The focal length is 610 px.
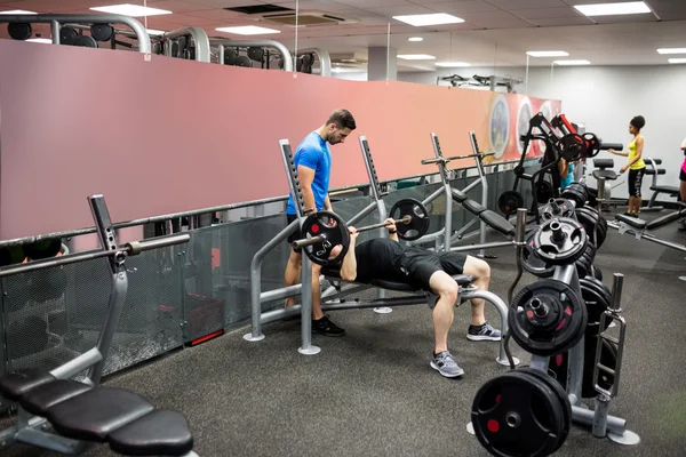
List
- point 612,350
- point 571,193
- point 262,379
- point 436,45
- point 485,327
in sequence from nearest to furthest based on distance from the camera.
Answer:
1. point 612,350
2. point 262,379
3. point 485,327
4. point 571,193
5. point 436,45

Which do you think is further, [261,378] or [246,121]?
[246,121]

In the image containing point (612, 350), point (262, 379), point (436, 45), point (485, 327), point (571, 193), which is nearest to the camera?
point (612, 350)

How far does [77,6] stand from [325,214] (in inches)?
164

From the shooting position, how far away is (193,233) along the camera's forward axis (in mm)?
3088

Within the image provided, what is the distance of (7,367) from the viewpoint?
91.4 inches

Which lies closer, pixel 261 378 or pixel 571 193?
pixel 261 378

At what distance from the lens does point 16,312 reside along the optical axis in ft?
7.64

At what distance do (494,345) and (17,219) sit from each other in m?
2.30

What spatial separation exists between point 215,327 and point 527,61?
24.8 feet

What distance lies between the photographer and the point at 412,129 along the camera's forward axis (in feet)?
16.9

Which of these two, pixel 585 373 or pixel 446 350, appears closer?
pixel 585 373

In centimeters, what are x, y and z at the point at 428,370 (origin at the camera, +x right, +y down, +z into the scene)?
(40, 67, 290)

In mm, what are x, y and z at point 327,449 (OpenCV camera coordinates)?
(-55, 785, 2182)

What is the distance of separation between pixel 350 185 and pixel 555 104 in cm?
615

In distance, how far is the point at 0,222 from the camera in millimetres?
2254

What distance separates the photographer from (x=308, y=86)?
12.8 feet

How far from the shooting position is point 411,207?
3.77 meters

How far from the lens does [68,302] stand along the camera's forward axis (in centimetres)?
252

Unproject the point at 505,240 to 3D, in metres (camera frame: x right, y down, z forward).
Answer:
(1.62, 0.12, 6.11)

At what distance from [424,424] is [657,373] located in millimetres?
1325

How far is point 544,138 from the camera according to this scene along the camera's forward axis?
19.0 ft

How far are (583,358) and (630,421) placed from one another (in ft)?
1.45
